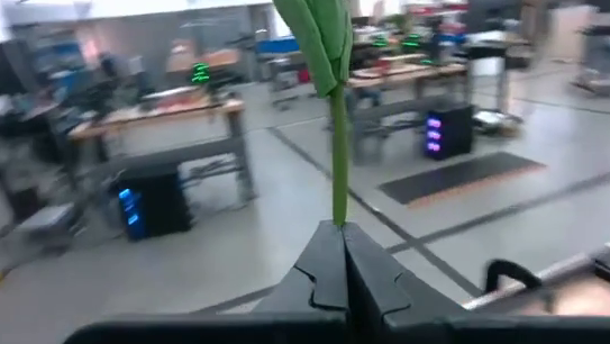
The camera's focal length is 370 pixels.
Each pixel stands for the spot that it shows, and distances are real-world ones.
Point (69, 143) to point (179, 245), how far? roughly 1.19 m
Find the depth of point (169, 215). Estimated at 2.71 m.
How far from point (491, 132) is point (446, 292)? Roughly 2.65 m.
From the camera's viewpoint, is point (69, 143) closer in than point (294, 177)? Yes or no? Yes
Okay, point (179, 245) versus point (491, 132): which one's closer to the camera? It looks like point (179, 245) is nearer.
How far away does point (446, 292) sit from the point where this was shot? Maybe 1.85 m.
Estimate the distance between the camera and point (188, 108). Estimated at 2.78 m.
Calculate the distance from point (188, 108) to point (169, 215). Somewhere around 0.82 m.
